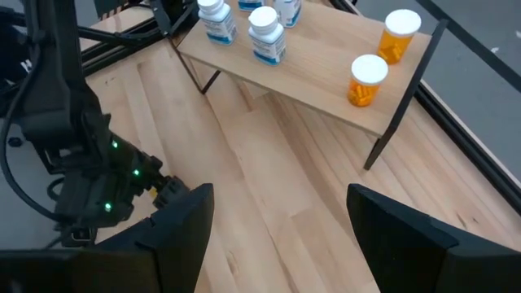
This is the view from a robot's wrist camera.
(1) On a slide of this picture viewed from its reverse side, which way from the white-capped bottle at column 290, row 15 is the white cap at column 369, row 68, left or right?
Solution: Left.
(2) If the white cap at column 369, row 68 stays put and the white-capped bottle at column 290, row 15 is nudged sideways toward it, is the white-capped bottle at column 290, row 15 nudged left or right?
Solution: Right.
(3) If the items were listed from top to bottom as they appear in the image, would the white-capped bottle at column 290, row 15 come before the white cap at column 369, row 68?
Solution: Yes.
